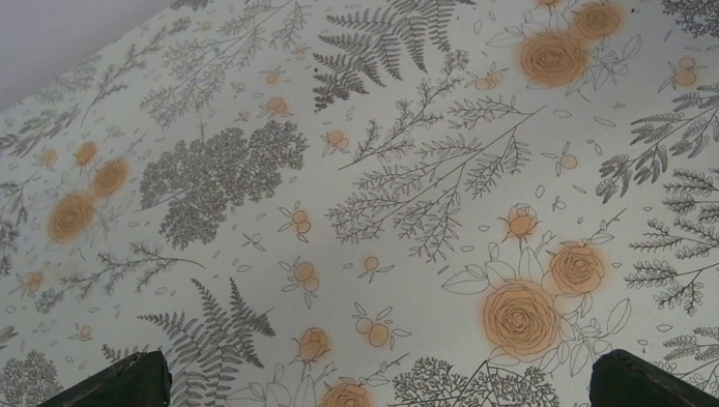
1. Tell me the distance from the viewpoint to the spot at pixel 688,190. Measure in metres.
0.240
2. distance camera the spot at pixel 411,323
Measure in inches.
9.8
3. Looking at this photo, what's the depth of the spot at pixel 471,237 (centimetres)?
26.0
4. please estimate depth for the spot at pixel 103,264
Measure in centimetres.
31.6
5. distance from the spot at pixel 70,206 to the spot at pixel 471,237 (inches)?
11.8
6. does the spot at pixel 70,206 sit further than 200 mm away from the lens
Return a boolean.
true
